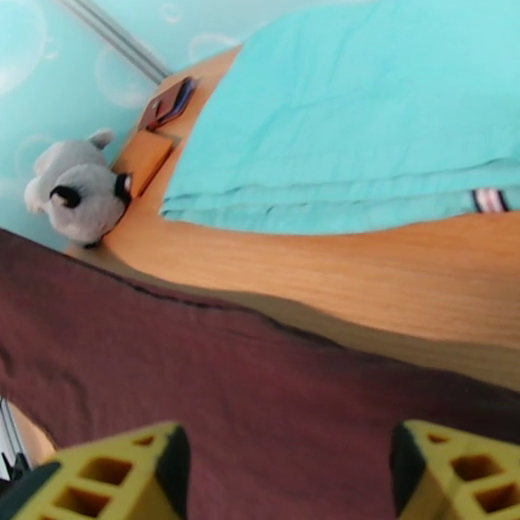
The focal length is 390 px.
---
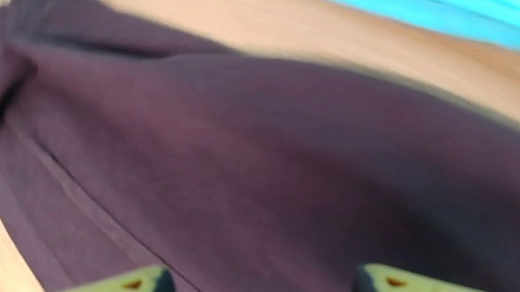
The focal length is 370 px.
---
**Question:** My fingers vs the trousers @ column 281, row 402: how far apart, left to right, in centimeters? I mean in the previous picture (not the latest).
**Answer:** Left by 0.8 centimeters

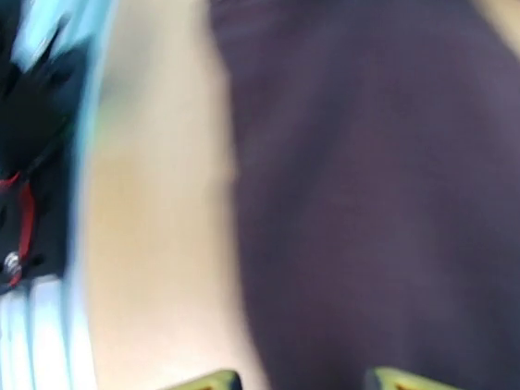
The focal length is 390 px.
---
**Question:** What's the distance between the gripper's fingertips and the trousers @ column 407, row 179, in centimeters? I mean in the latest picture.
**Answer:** 12.7 centimeters

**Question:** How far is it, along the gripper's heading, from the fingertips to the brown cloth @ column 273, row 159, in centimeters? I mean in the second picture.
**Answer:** 10.7 centimeters

